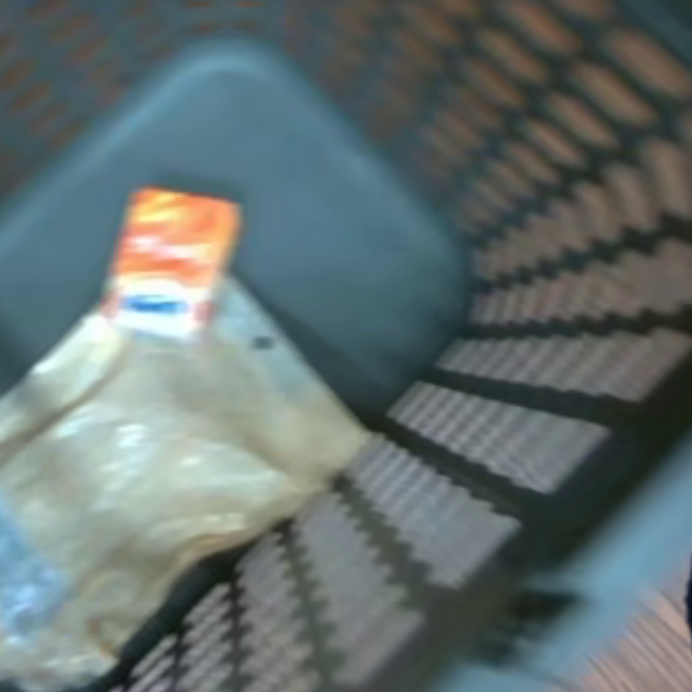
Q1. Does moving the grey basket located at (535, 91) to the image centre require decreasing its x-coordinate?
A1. yes

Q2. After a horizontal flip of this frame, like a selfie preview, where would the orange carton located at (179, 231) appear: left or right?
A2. right

